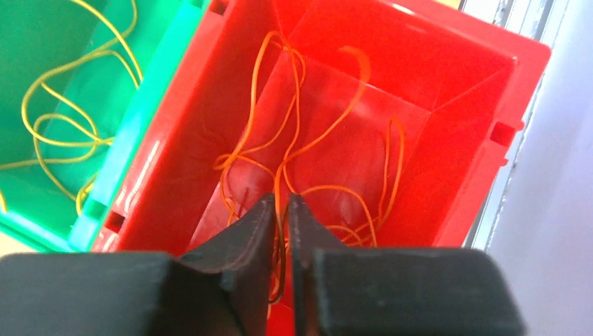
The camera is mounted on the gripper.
> For the gripper to line itself up with the red plastic bin at (458, 69), does it need to move left or right?
a: left b: right
b
> Without touching the camera, which way should the green plastic bin at (42, 222) be moved sideways so that it's centred horizontally in the frame?
a: right b: left
a
> Image-space vertical direction needed to move the green plastic bin at (42, 222) onto the red plastic bin at (458, 69): up or down?
a: down b: up
b
> Quick check: if the gripper pushes 5 cm straight ahead, do the fingertips stop short of the red plastic bin at (458, 69)?
a: No b: Yes
a
